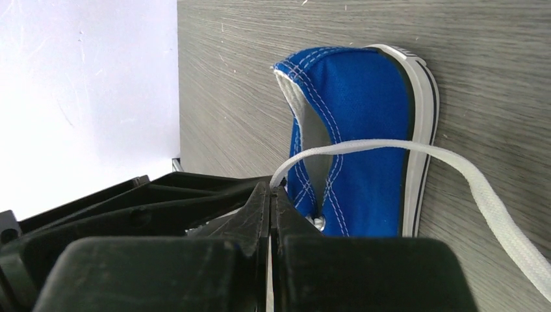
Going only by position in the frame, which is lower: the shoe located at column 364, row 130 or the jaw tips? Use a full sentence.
In the frame, the jaw tips appear lower than the shoe located at column 364, row 130.
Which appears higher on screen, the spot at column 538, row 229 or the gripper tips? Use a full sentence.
The gripper tips are higher in the shot.
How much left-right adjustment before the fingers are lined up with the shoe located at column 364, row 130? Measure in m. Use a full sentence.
The horizontal offset in the image from the tool tip to the shoe located at column 364, row 130 is 0.046 meters right.
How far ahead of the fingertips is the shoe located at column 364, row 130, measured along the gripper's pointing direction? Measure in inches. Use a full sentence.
Along the tool axis, the shoe located at column 364, row 130 sits beyond the tool tip by 0.6 inches.
